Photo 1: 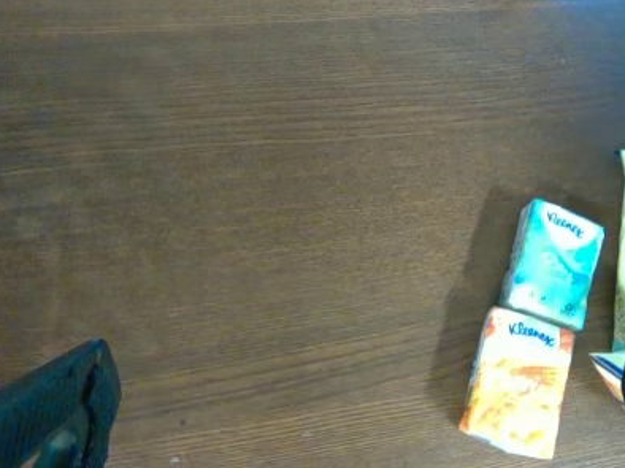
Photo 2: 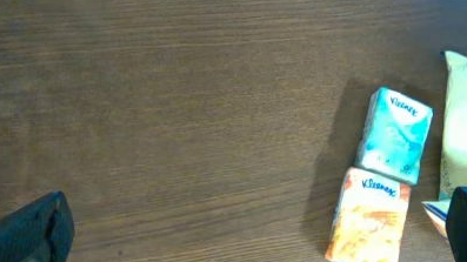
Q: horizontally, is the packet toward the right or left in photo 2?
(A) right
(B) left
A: A
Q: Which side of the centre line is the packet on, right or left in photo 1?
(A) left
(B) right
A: B
